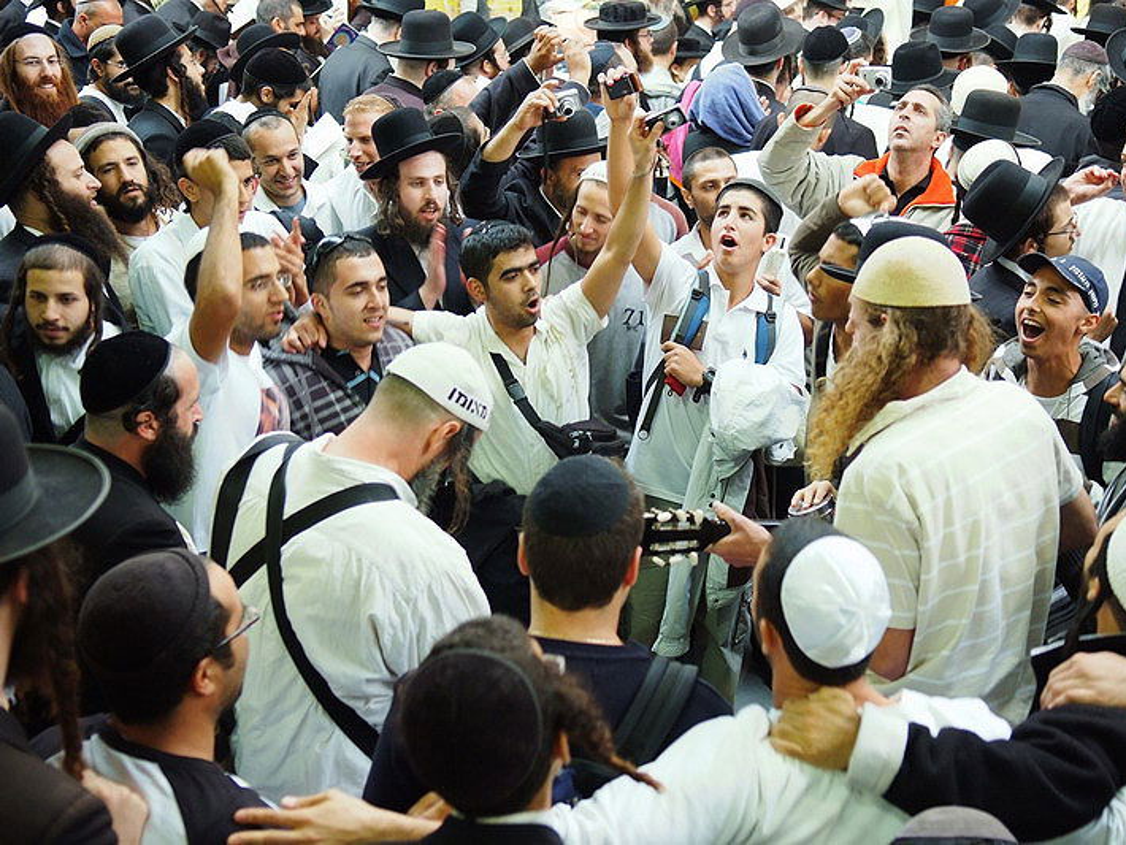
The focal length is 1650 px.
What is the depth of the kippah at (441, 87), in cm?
535.0
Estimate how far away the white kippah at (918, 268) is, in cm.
267.0
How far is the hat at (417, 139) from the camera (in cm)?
470.0
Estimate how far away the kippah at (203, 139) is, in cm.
406.0
